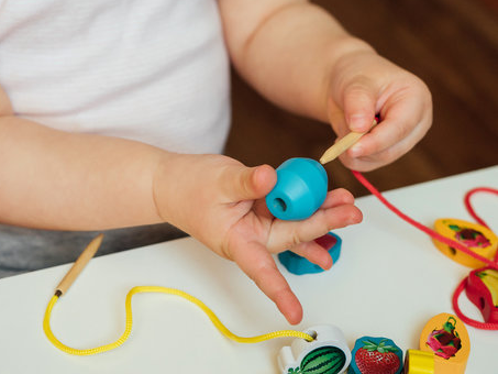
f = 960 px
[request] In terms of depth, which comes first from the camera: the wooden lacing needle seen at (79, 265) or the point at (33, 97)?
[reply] the wooden lacing needle seen at (79, 265)
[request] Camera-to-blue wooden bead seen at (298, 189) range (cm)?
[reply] 38.2 centimetres, roughly.
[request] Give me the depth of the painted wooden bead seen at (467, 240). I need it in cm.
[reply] 43.5 centimetres or so.
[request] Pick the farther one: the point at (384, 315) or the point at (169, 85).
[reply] The point at (169, 85), it's more distant.
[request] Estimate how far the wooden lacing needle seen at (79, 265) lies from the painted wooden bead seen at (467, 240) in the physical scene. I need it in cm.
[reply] About 17.5 centimetres apart.
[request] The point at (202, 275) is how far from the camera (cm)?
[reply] It's about 42.8 centimetres away.
